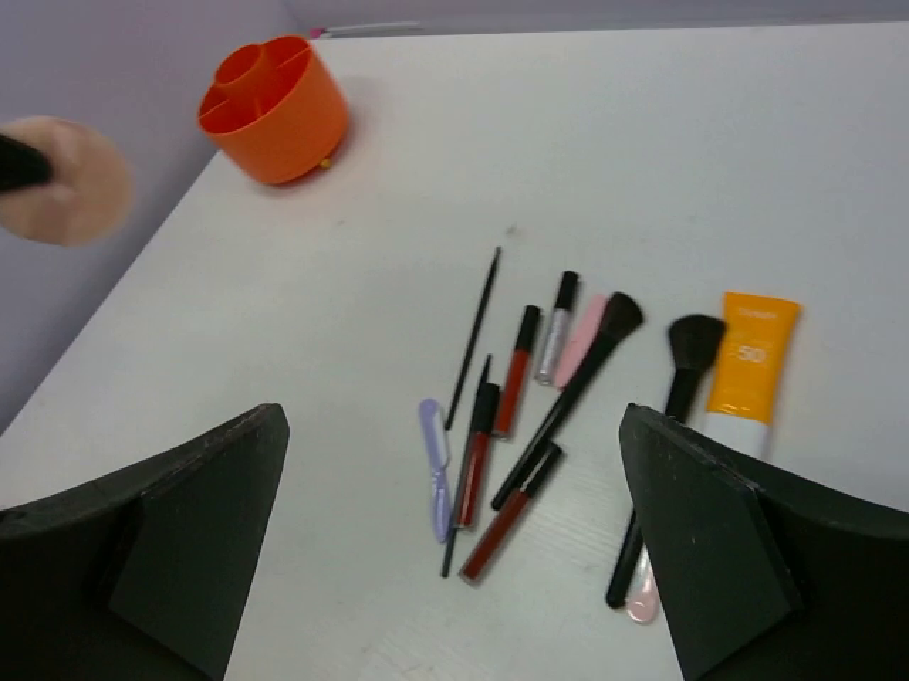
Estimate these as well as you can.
**If the orange-white tube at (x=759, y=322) were slid sideways to the nearer side edge of the photo, which edge would it reach, right or left?**
Right.

**If this photo were rotated a quarter turn anticlockwise, which part would the orange-white tube end up in, bottom or top?**
Top.

